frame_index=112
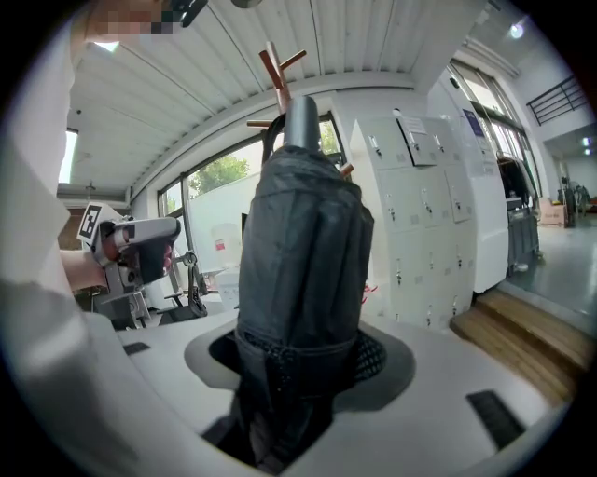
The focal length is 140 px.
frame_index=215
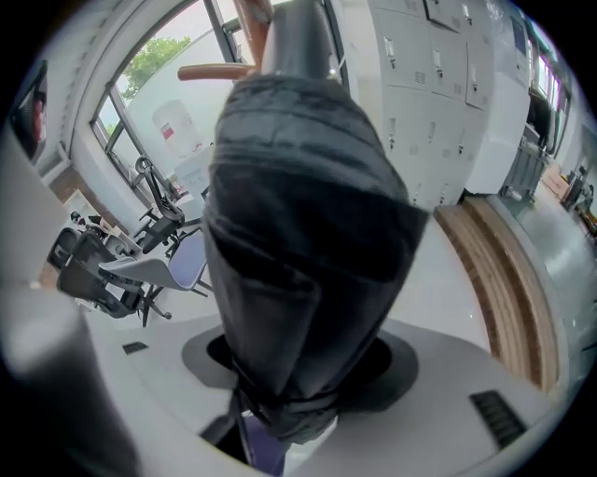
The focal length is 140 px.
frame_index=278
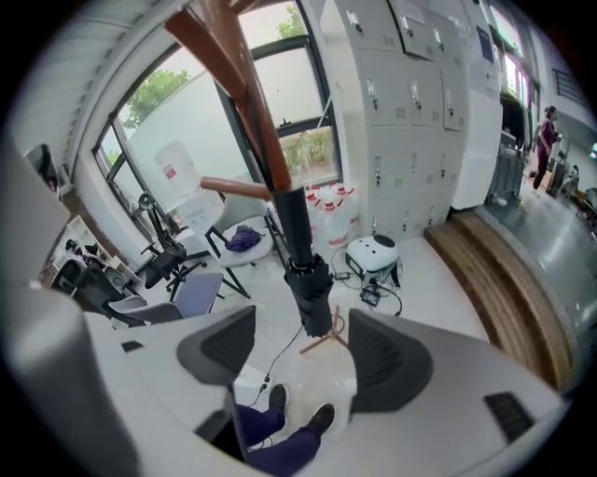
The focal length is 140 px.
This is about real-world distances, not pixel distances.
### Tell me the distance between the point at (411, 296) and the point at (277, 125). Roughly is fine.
About 1.9 m.

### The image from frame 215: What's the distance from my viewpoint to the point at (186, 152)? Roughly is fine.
About 0.8 m.

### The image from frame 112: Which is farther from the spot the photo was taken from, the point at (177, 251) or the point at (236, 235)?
The point at (177, 251).

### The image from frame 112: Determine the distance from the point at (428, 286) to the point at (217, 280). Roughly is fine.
About 1.9 m.

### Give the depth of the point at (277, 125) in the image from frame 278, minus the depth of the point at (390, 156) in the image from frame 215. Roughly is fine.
0.5 m.

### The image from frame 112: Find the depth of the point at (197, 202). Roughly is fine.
About 2.0 m.

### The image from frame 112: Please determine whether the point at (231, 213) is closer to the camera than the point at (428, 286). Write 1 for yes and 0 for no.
0

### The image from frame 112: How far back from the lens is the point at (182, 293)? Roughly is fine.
About 1.9 m.

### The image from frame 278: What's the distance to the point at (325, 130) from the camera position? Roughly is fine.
About 1.3 m.

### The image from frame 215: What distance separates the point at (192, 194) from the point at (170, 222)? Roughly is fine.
About 0.4 m.

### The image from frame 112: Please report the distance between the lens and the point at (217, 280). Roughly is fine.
About 1.3 m.

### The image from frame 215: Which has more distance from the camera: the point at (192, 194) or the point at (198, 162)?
The point at (192, 194).

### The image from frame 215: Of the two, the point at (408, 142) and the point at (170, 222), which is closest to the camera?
The point at (408, 142).

